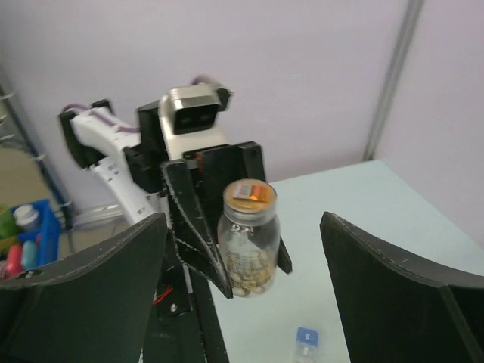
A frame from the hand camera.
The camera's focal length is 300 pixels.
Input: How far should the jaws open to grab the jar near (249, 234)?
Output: Close to 47 millimetres.
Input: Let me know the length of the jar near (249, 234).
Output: around 97 millimetres
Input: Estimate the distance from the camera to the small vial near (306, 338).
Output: 572 millimetres from the camera.
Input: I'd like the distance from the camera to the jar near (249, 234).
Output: Roughly 212 millimetres.
